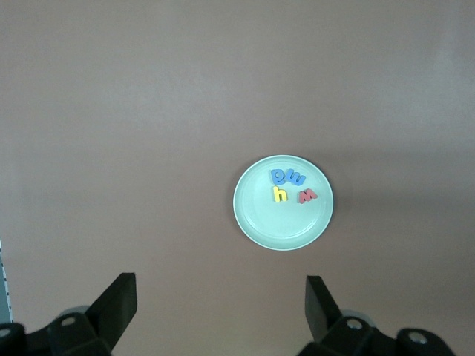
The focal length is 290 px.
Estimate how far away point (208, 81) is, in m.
0.573
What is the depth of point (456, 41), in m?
0.516
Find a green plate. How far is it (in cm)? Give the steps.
Pixel: (279, 224)
Edge pixels: (233, 202), (332, 202)
Span in pixels = 332 - 233 = 99 px
Actual span ≈ 20.0 cm
Depth = focal length · actual span / span in pixels = 290 · 20.0 / 99 = 58.6 cm
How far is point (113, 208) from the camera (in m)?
0.647
